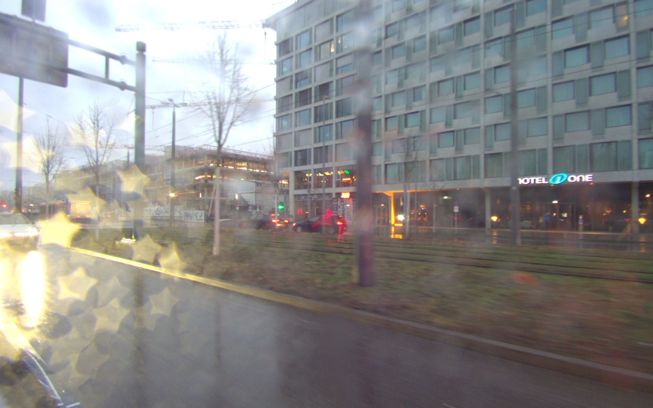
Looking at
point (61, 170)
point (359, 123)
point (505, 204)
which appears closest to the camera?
point (359, 123)

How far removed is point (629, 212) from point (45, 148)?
4475cm

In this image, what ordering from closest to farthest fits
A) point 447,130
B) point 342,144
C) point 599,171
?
point 599,171
point 447,130
point 342,144

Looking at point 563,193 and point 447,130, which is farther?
point 447,130

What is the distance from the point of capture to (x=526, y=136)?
32.9 m

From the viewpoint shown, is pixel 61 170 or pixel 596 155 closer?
pixel 61 170

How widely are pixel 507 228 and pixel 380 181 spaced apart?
578 inches

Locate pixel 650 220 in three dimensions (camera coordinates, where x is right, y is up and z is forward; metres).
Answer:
(26.53, -1.31, 28.95)

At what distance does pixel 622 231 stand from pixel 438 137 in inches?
710

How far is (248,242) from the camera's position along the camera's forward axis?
608 inches

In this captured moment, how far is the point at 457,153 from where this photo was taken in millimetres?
36889

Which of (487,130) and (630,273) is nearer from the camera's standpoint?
(630,273)

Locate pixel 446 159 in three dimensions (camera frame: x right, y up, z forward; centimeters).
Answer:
(1294, 471, 3777)

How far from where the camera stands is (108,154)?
16.7 meters

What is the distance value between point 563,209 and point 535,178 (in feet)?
13.4

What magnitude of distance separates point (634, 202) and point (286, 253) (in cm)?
3278

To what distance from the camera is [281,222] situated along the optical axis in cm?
2811

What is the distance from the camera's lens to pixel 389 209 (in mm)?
43936

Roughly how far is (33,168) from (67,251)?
1360 cm

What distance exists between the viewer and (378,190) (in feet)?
140

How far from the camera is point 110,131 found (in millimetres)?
16320

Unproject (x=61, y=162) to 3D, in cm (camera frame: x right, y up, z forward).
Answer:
(-1761, 271, 2264)

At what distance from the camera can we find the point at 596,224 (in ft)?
102
